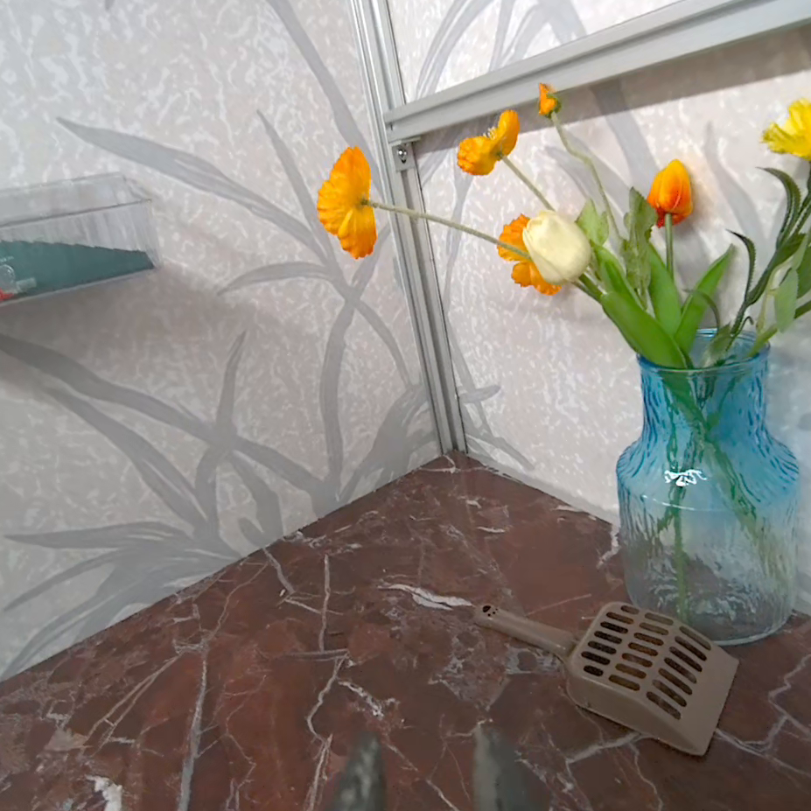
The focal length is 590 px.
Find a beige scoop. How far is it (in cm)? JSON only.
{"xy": [651, 676], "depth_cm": 39.2}
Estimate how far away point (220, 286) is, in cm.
64.8
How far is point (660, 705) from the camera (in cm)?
38.1
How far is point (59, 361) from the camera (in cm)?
58.2
